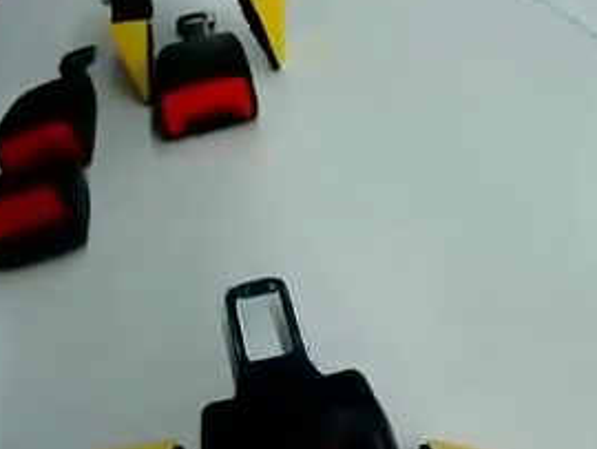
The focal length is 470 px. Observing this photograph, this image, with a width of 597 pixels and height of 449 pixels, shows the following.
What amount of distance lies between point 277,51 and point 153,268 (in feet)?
0.506

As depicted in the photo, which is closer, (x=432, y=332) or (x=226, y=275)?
(x=432, y=332)

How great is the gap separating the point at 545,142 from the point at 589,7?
25.4 cm

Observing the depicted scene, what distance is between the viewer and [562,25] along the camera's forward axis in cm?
31.4

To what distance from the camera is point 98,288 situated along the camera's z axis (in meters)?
0.176

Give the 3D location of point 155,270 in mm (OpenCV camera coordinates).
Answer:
(-57, 18, 180)

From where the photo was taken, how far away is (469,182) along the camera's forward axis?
0.201m

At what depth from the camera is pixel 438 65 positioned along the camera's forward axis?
0.882 feet

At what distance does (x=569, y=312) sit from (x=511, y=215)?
0.167ft

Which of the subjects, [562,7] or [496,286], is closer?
[496,286]

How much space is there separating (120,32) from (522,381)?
0.264 m

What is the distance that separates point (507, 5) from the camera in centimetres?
33.6

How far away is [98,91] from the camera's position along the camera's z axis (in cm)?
28.0

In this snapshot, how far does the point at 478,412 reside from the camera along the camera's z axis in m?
0.135

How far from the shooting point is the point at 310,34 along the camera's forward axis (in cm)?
30.3

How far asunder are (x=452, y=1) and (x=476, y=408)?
325 mm

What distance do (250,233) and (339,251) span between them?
37mm

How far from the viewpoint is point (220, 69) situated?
0.217 metres

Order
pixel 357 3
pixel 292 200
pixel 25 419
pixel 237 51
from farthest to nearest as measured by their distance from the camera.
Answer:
pixel 357 3 → pixel 237 51 → pixel 292 200 → pixel 25 419

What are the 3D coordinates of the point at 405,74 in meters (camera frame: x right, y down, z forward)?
(0.064, -0.090, 0.263)

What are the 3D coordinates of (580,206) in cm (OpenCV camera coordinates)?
(13.1, -0.9, 18.8)

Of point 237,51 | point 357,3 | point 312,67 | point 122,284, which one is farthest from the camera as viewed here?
point 357,3
